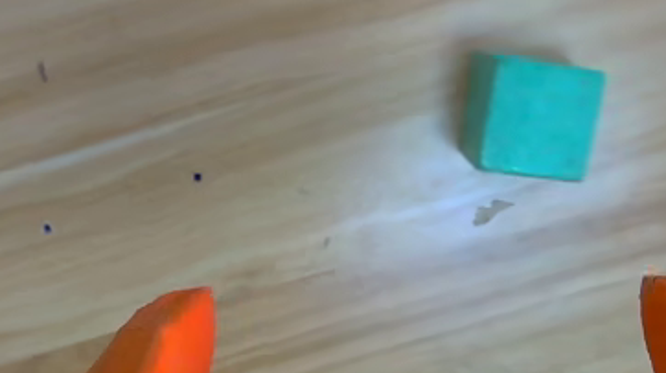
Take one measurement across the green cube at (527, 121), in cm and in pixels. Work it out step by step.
Real size ≈ 4.1 cm
Edge pixels: (522, 174), (535, 57)
Size in pixels = √((535 − 522)² + (174 − 57)²) = 118 px
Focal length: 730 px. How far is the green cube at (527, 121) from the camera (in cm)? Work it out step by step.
Distance from the camera = focal length × real size ÷ size in pixels = 730 × 4.1 ÷ 118 = 25.4 cm
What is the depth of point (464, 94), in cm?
29.1
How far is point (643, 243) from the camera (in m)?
0.32
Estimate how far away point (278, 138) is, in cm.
29.2
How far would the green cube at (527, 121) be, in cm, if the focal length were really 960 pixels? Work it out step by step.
Distance from the camera = focal length × real size ÷ size in pixels = 960 × 4.1 ÷ 118 = 33.4 cm
